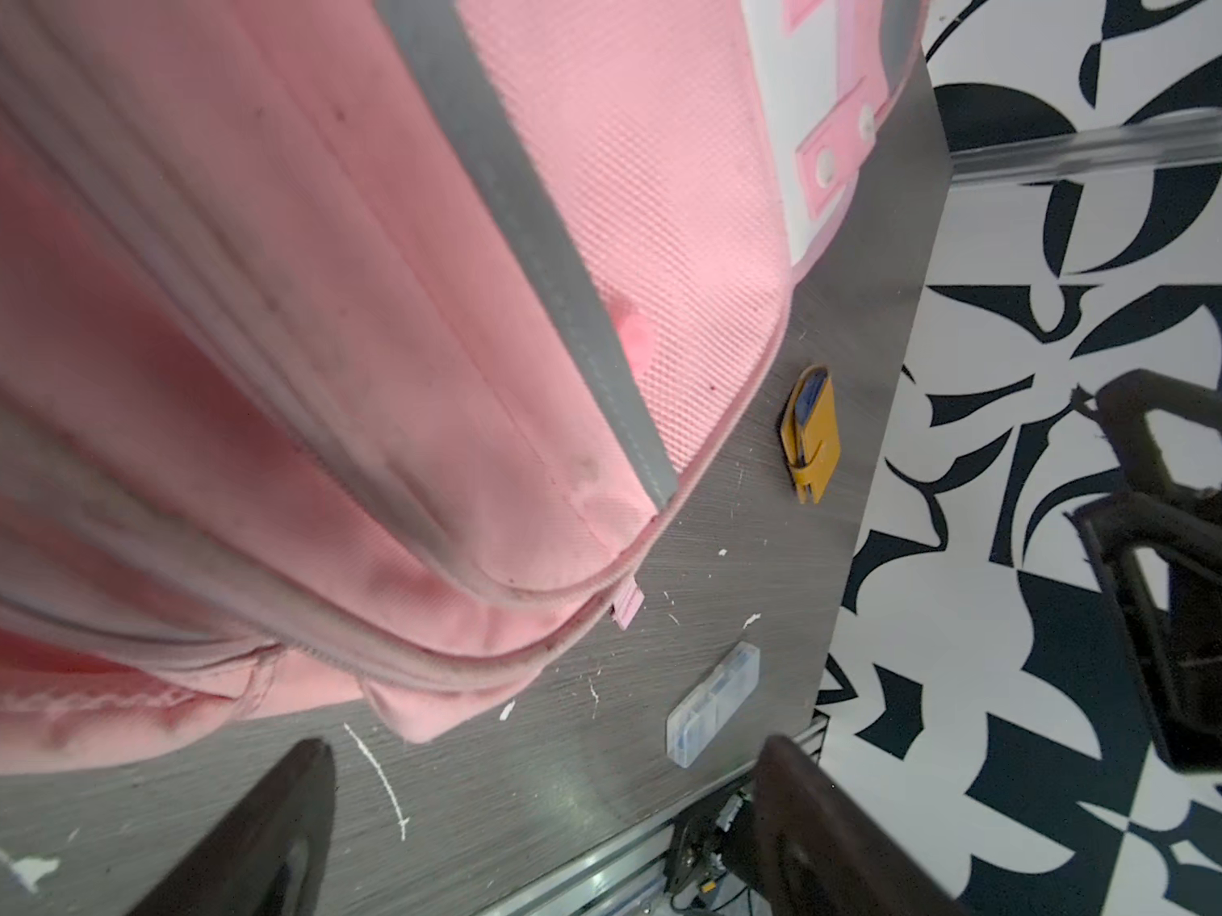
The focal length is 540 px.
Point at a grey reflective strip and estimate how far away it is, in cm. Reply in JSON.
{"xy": [489, 132], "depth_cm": 8.4}
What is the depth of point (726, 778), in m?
0.544
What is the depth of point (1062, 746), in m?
0.603
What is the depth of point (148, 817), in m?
0.181
